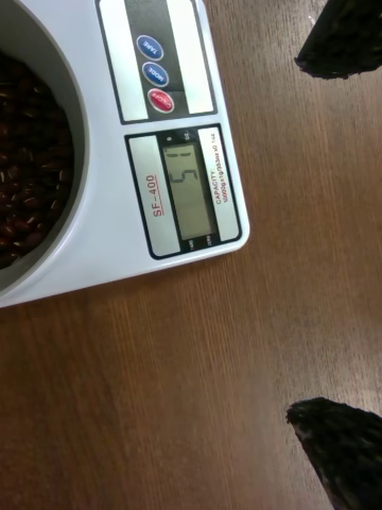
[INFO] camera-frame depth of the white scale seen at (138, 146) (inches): 7
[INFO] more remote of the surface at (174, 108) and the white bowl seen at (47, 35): surface at (174, 108)
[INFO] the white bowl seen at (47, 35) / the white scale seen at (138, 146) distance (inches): 3
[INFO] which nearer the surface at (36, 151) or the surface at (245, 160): surface at (36, 151)
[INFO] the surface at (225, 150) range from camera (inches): 8
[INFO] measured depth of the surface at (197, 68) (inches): 7
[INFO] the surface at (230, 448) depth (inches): 9
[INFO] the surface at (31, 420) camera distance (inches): 8
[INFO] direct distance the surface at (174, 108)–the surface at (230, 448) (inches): 8
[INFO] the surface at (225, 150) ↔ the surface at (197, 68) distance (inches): 2
